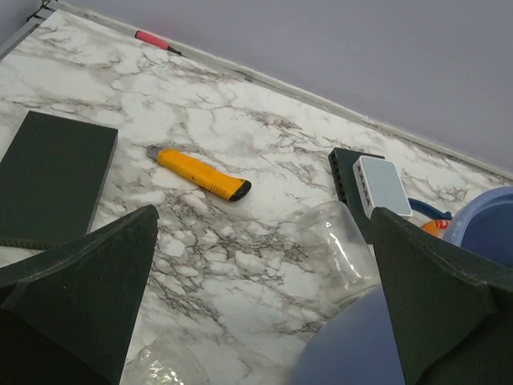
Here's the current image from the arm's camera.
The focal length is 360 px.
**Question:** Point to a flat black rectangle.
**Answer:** (48, 179)

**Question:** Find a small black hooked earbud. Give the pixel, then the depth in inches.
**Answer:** can't see any small black hooked earbud

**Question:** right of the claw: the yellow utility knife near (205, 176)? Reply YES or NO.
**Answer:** NO

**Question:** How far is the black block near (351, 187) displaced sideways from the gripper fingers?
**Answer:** right 4.5 inches

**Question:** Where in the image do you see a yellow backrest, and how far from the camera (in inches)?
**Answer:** not in the image

